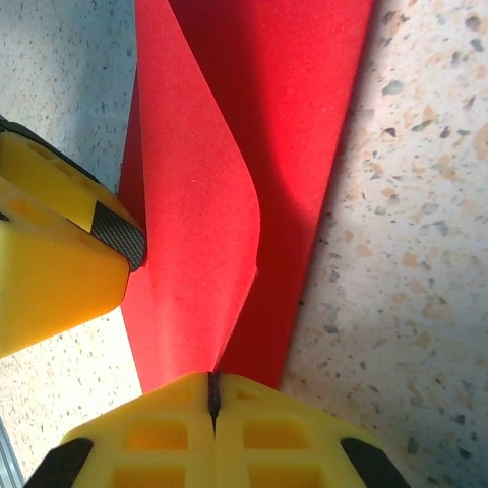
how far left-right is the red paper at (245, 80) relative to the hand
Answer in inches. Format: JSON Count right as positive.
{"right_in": 0.3}
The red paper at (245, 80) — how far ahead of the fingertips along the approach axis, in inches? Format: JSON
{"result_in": 1.4}
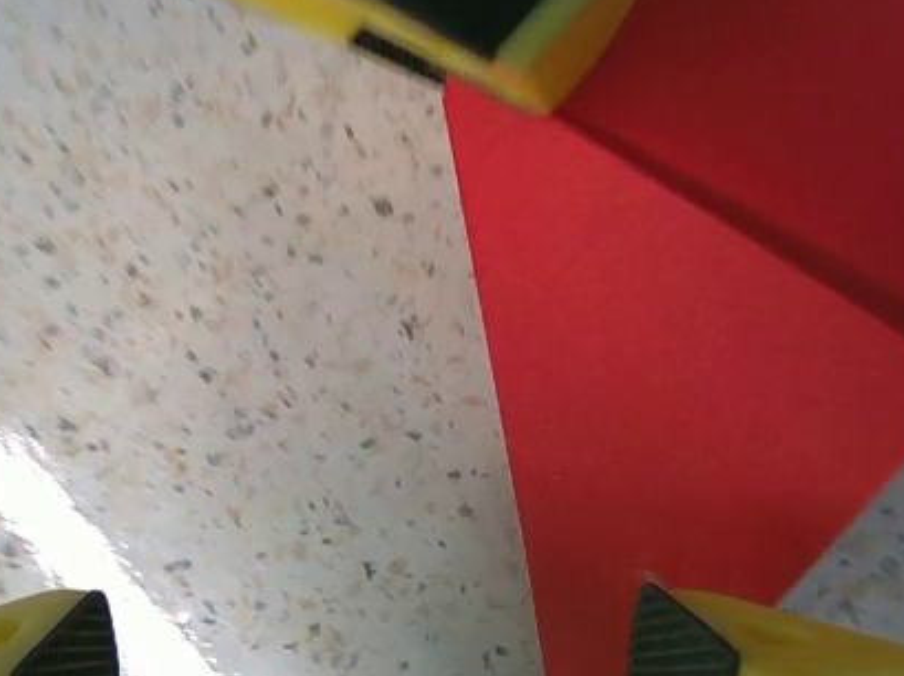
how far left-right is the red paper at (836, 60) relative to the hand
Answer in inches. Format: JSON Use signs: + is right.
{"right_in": 3.3}
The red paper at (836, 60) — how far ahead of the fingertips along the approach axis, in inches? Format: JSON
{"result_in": 3.6}
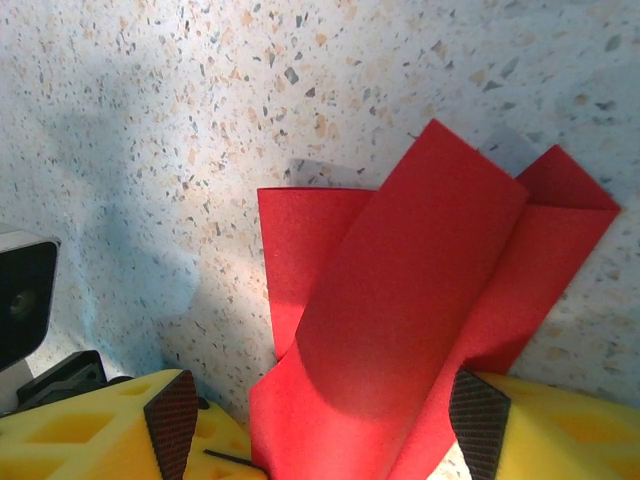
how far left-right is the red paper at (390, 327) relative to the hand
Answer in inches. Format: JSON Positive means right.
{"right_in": 0.5}
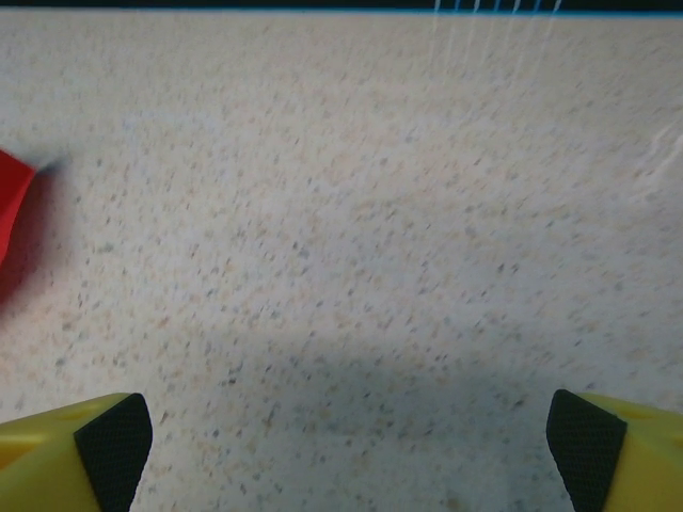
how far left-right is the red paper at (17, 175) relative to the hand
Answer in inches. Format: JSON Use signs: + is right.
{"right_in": -7.2}
